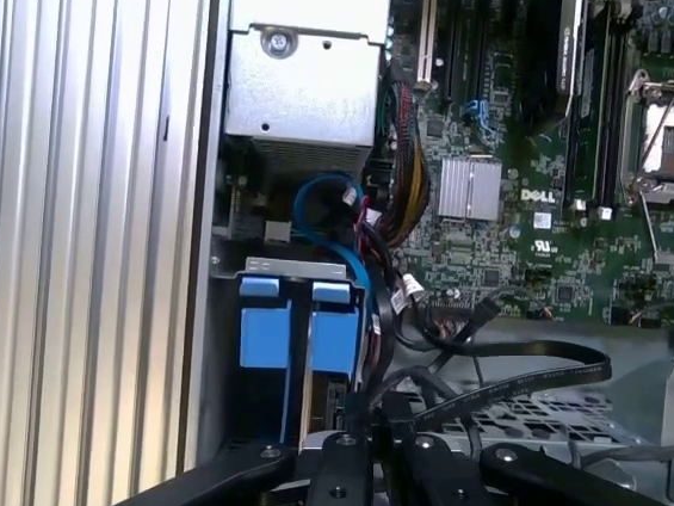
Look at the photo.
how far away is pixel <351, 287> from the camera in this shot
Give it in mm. 209 millimetres.
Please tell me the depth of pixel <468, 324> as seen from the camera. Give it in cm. 33.2 centimetres.
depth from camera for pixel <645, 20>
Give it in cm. 34.9 centimetres.
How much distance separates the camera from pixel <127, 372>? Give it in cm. 35.3 centimetres.
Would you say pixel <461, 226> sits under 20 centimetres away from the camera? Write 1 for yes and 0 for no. 0
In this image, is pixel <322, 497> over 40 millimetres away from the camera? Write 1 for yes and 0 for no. 1
